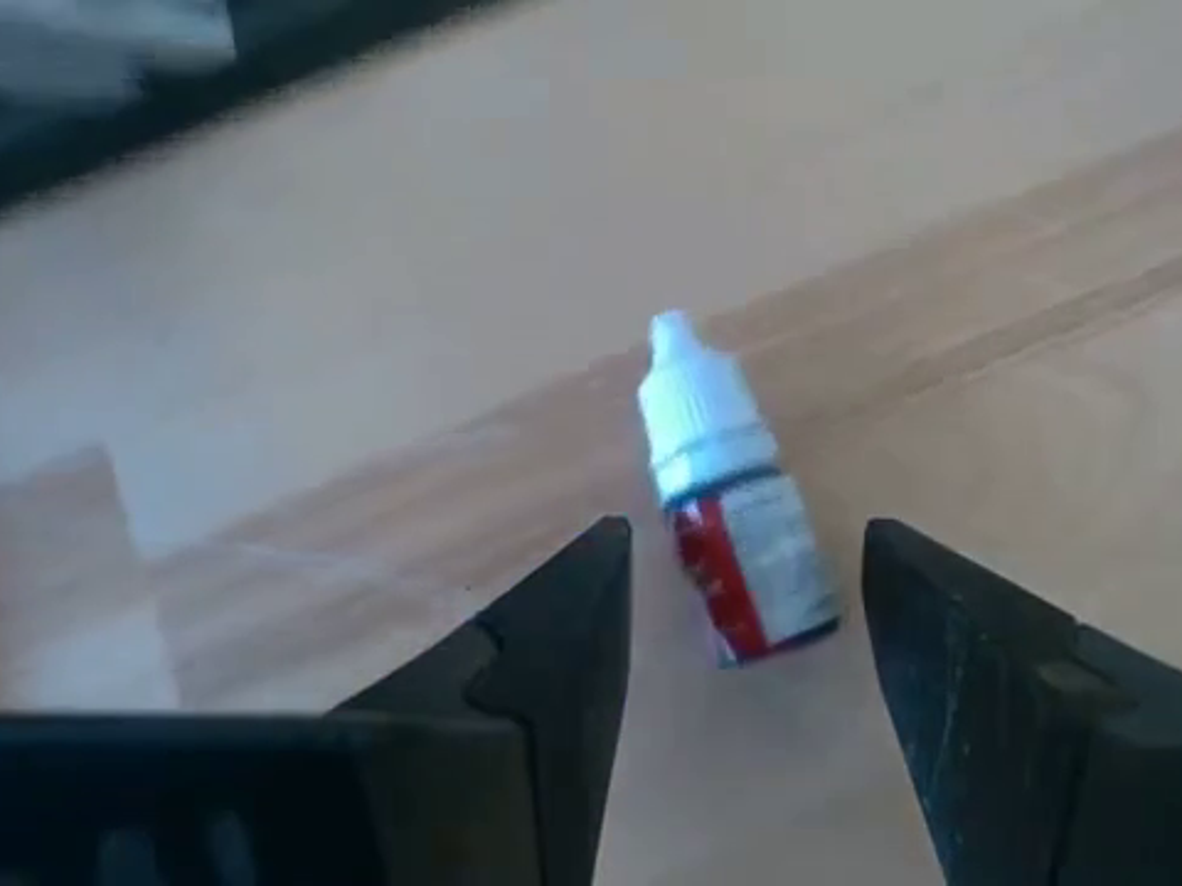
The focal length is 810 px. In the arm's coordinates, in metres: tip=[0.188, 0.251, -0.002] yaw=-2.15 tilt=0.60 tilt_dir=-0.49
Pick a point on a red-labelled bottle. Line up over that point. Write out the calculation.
Red-labelled bottle: at (725, 503)
Spot straight below the gripper: (743, 577)
Offset right in the picture ≈ -0.002 m
Offset up in the picture ≈ 0.009 m
Picture right, in the arm's axes = (cos(yaw), sin(yaw)) = (cos(-2.15), sin(-2.15)) = (-0.547, -0.837)
Picture up, in the arm's axes = (-sin(yaw), cos(yaw)) = (0.837, -0.547)
Move = offset right × picture right + offset up × picture up = -0.002 × (-0.547, -0.837) + 0.009 × (0.837, -0.547) = (0.009, -0.003) m
Target = tip + move = (0.188, 0.251) + (0.009, -0.003) = (0.197, 0.248) m
Distance to move = √(0.009² + (-0.003)²) = 0.009 m
Already lined up (within 0.02 m)? 0.009 < 0.02, so yes
